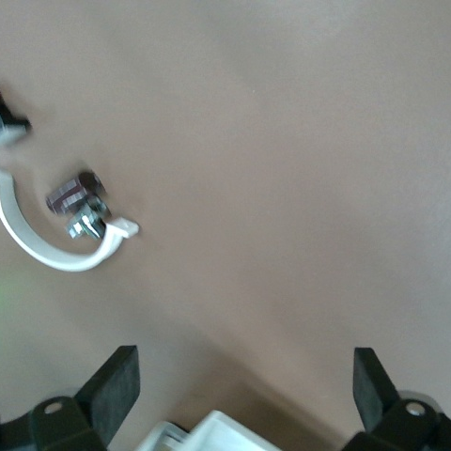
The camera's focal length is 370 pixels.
side-to-side offset of the white curved plastic clip located at x=118, y=229 from fingertips
I need it in metres. Leave out the unit. Positive means left.
0.161
With 0.1 m more along my pointing direction, would I still be short of the white curved plastic clip located at x=118, y=229?
Yes
